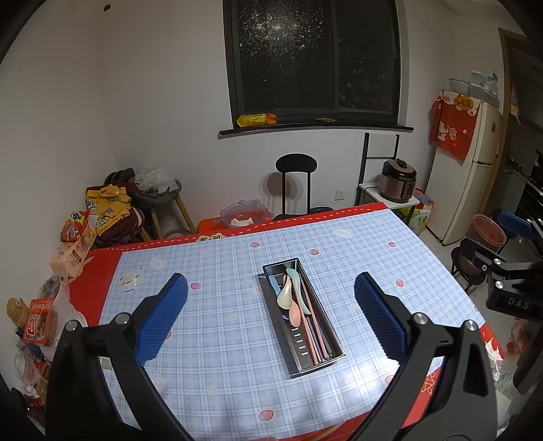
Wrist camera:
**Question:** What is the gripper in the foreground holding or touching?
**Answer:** The gripper isn't holding or touching anything.

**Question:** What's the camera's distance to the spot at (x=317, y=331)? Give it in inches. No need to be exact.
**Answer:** About 15 in

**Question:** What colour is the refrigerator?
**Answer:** The refrigerator is white.

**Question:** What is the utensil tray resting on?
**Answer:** The cloth-covered table

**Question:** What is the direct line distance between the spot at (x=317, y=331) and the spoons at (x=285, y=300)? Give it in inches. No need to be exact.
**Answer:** About 4 in

